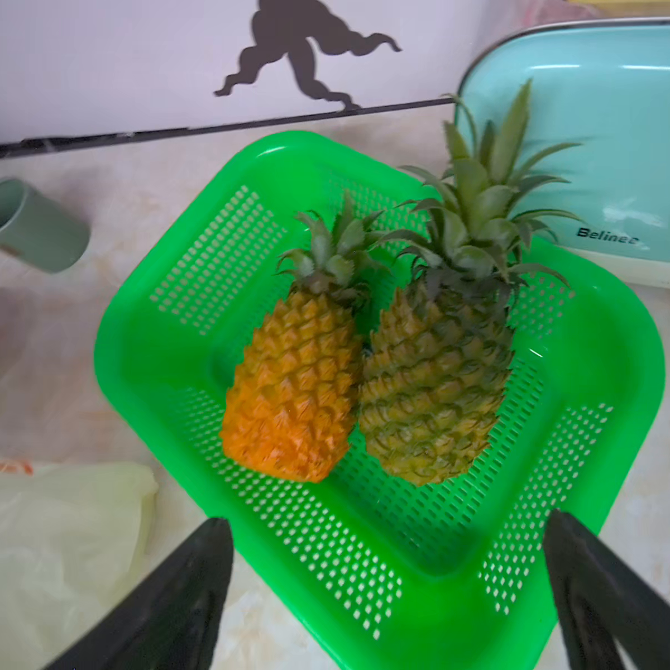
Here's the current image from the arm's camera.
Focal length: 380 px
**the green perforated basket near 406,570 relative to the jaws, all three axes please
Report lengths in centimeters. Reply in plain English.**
The three-part move needed to put the fingertips on the green perforated basket near 406,570 is 1.3 centimetres right, 19.5 centimetres down and 11.3 centimetres forward.

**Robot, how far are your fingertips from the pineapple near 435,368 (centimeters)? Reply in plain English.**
The Euclidean distance from the gripper fingertips to the pineapple near 435,368 is 13.2 centimetres.

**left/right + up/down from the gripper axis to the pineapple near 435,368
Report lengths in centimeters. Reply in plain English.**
The sideways and vertical offset from the gripper's axis to the pineapple near 435,368 is 2.7 centimetres right and 3.4 centimetres down.

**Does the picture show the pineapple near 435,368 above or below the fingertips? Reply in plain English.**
The pineapple near 435,368 appears above the fingertips in the picture.

